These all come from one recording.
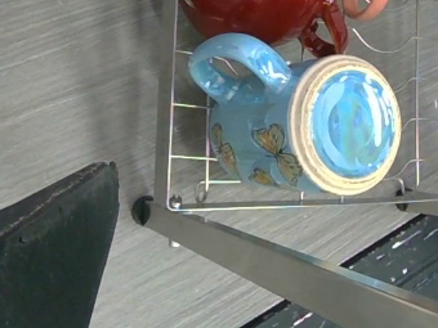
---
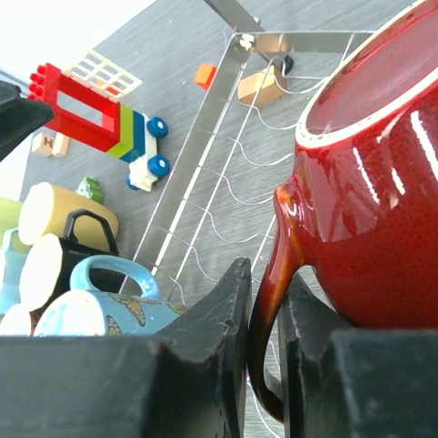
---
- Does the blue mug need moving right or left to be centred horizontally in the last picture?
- Right.
